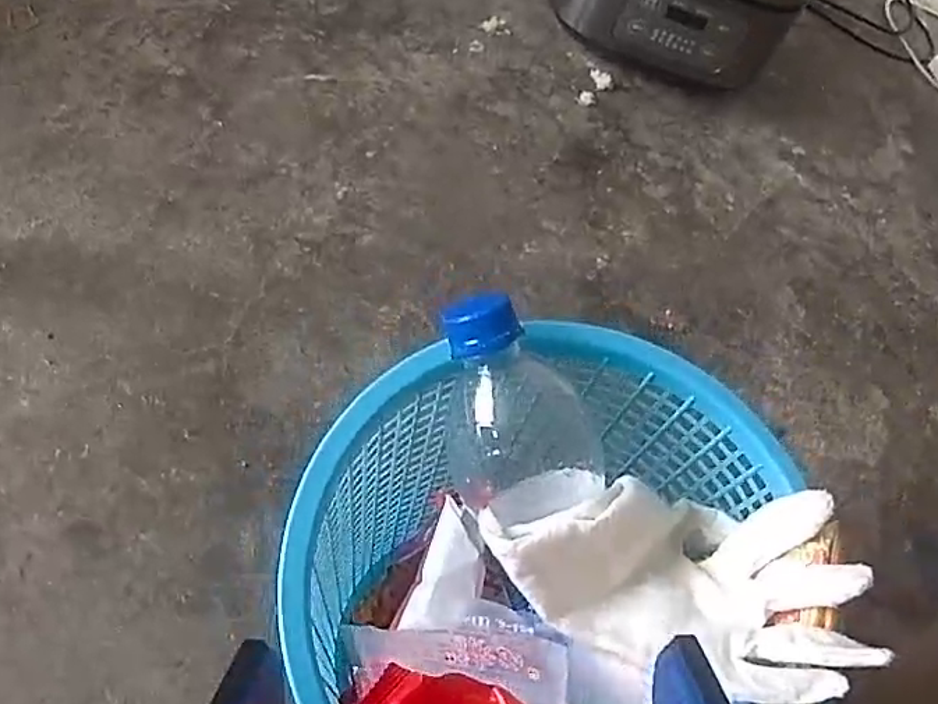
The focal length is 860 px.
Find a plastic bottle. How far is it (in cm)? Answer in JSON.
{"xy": [517, 420], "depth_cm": 36.3}
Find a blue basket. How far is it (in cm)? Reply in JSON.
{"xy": [329, 483], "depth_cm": 33.8}
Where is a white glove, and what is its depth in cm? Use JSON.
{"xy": [692, 573], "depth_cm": 39.5}
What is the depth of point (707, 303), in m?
0.705
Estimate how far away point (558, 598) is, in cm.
36.4
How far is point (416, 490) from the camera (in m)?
0.421
